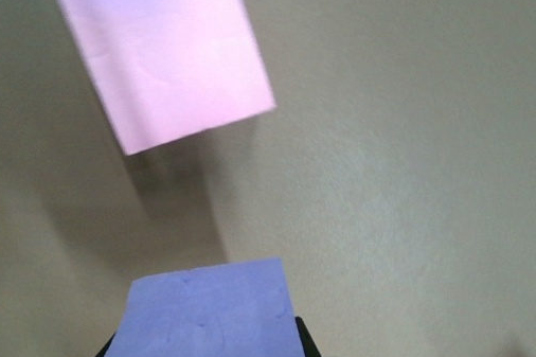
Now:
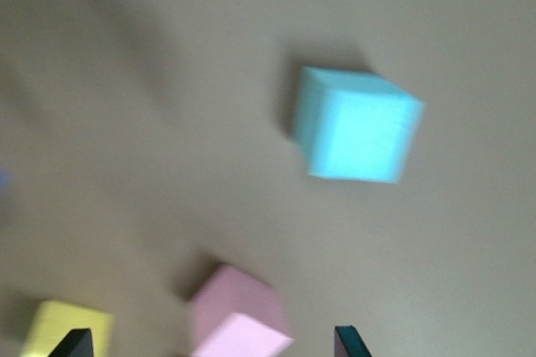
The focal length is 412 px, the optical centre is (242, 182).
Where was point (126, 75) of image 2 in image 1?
[528, 88]
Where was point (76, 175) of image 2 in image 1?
[408, 214]
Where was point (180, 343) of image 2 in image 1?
out of view
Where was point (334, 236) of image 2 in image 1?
out of view
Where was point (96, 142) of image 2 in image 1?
[453, 172]
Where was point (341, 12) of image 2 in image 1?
out of view
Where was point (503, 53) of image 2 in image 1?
out of view
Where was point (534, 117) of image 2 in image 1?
out of view
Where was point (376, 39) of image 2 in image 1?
out of view
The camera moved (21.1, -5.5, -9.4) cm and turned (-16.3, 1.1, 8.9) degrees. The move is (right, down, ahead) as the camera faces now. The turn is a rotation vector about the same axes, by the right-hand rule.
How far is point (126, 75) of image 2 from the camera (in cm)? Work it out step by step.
Match in image 1: (528, 88)
Lens distortion: small
With the camera's turn undone = (528, 88) rotated by (16.3, -1.1, -8.9) degrees = (524, -96)
Shift in x = 524 − 126 = 398 px
Pixels from centre = 524 − 242 = 282 px
Depth = (focal length × move right − pixels from centre × move ahead) / shift = (412 × 21.1 − 282 × (-9.4)) / 398 = (8693.2 − (-2650.8)) / 398 = 11344 / 398 = 28.5 cm
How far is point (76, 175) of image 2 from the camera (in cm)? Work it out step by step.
Match in image 1: (408, 214)
Lens distortion: small
With the camera's turn undone = (408, 214) rotated by (16.3, -1.1, -8.9) degrees = (397, 70)
Shift in x = 397 − 76 = 321 px
Pixels from centre = 397 − 242 = 155 px
Depth = (focal length × move right − pixels from centre × move ahead) / shift = (412 × 21.1 − 155 × (-9.4)) / 321 = (8693.2 − (-1457)) / 321 = 10150.2 / 321 = 31.6 cm
